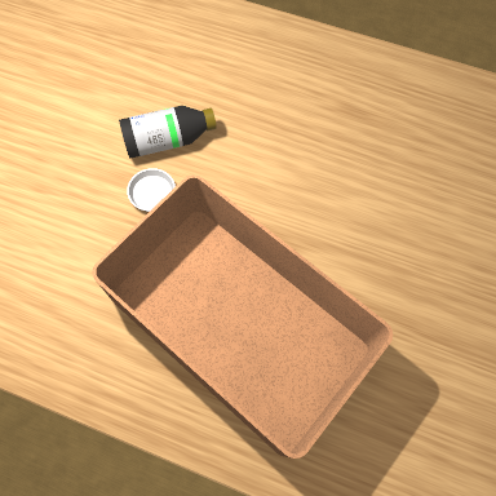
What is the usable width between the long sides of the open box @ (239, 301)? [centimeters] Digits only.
16.4
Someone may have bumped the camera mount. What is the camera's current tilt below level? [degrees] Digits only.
68
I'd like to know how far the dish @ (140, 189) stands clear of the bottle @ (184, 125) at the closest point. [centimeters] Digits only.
2.1
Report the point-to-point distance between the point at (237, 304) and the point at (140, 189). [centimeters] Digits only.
21.2
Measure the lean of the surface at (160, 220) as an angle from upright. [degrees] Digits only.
0
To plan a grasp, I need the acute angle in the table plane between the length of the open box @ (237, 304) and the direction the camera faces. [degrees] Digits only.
54
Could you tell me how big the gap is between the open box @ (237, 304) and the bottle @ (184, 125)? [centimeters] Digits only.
9.2
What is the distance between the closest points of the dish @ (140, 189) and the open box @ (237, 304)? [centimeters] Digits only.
2.7
